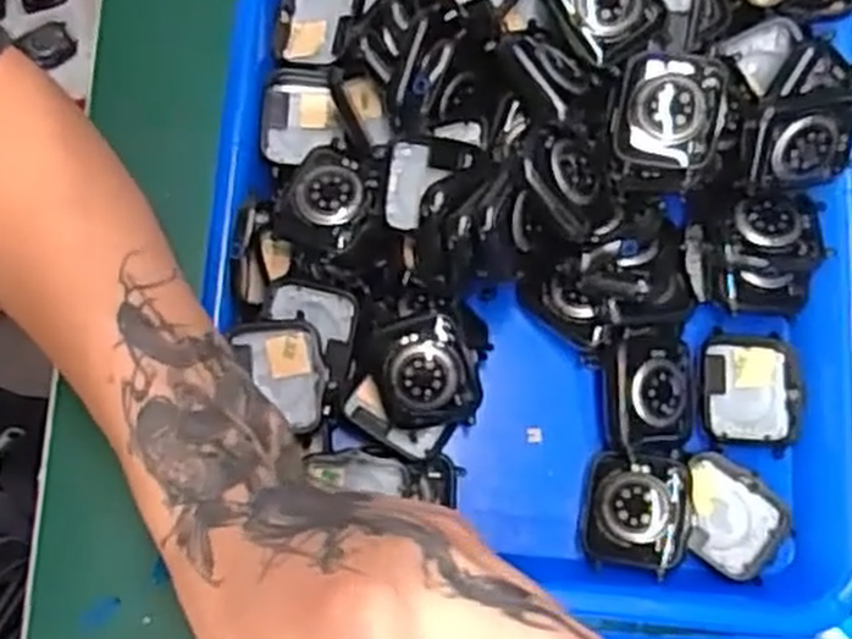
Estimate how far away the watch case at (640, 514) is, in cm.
35.3
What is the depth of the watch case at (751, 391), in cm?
36.9
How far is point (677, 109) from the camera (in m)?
0.338
